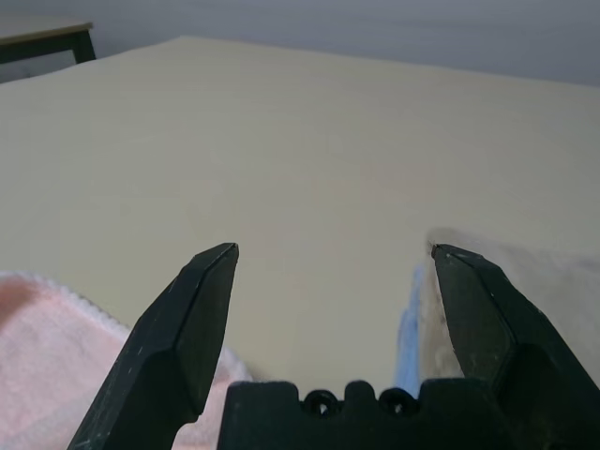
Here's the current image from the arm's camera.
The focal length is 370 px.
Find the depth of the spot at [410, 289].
11.5 inches
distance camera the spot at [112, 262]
12.0 inches
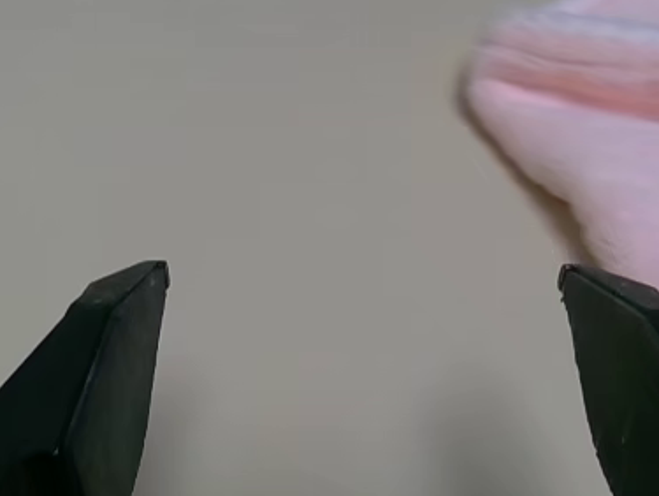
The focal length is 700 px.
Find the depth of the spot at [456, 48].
11.6 inches
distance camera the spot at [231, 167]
9.7 inches
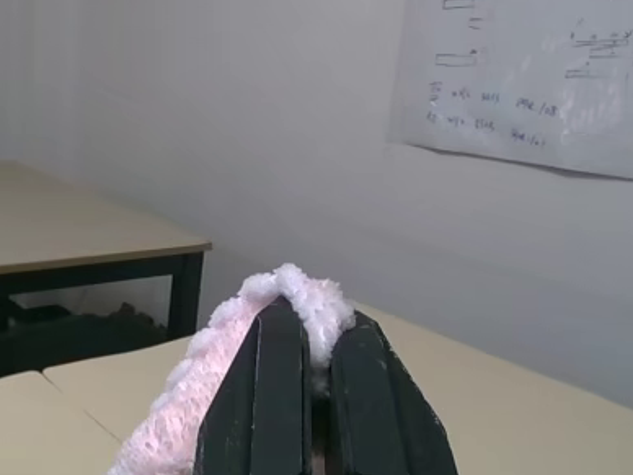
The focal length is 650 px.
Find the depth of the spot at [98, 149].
85.0 inches
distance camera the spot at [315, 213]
64.0 inches
